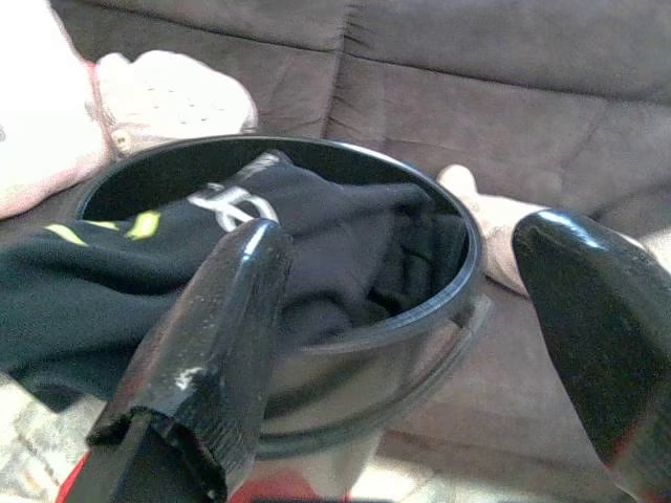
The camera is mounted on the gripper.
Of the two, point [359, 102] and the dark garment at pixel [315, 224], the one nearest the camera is the dark garment at pixel [315, 224].
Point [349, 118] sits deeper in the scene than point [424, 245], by 65.8 centimetres.
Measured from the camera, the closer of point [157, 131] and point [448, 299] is point [448, 299].
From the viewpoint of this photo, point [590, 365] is 7.4 centimetres away.
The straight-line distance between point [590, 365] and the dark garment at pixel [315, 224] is 17.7 centimetres.
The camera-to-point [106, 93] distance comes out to 82.3 centimetres.
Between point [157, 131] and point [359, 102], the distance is 45.0 centimetres.
